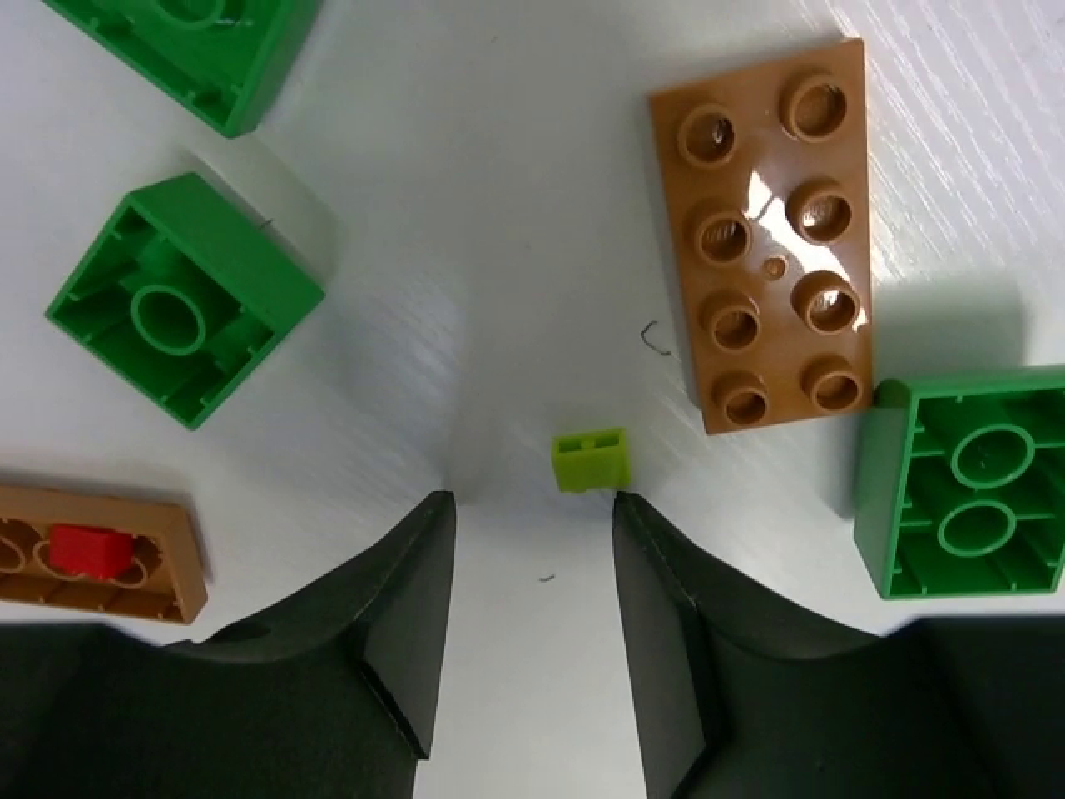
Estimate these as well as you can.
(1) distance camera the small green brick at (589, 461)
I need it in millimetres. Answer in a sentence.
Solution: Seen from the camera, the small green brick at (589, 461) lies at a depth of 138 millimetres.
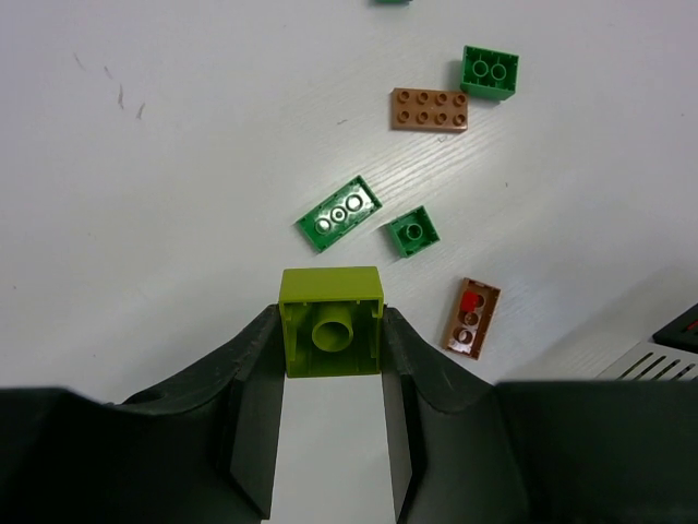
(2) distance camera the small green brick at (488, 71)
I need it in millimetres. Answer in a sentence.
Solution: Seen from the camera, the small green brick at (488, 71) lies at a depth of 349 millimetres.
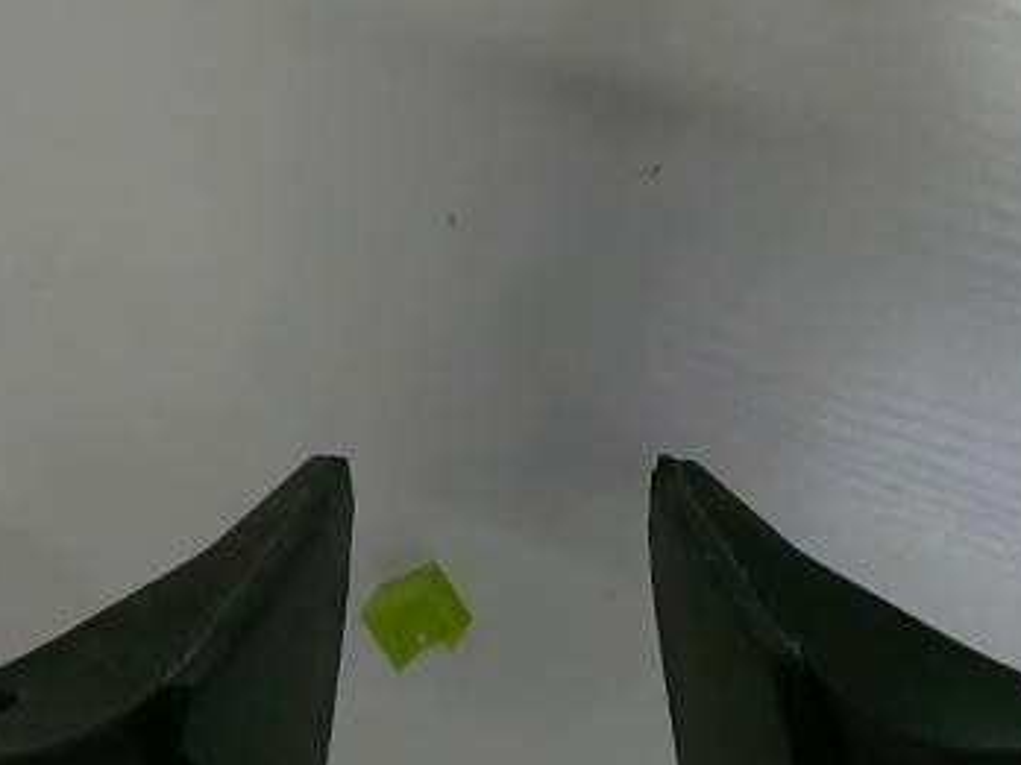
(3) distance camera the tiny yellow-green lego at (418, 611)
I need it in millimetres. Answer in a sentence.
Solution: Seen from the camera, the tiny yellow-green lego at (418, 611) lies at a depth of 249 millimetres.
